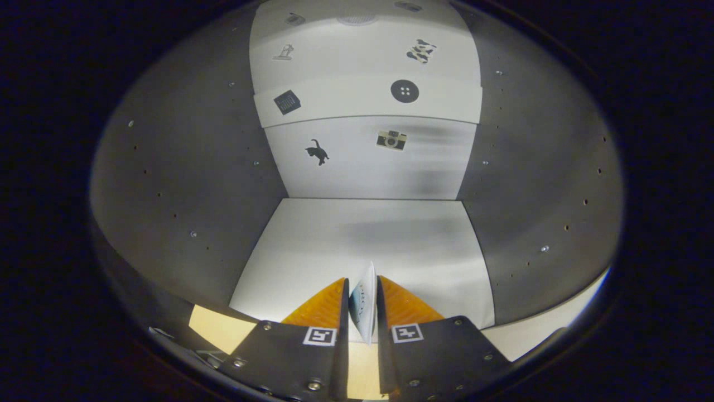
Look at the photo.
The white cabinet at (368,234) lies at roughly 26 centimeters from the camera.
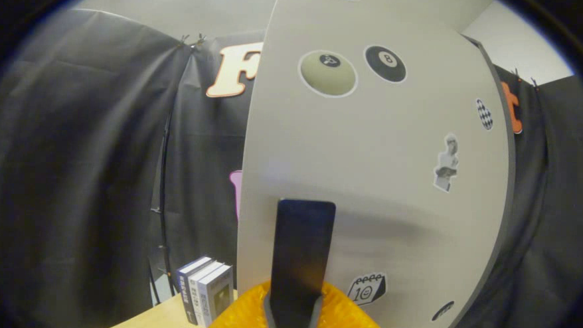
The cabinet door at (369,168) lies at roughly 15 centimeters from the camera.
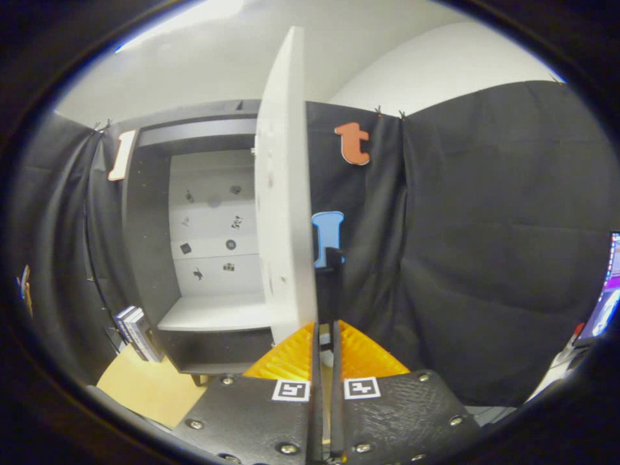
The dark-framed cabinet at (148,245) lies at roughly 47 centimeters from the camera.
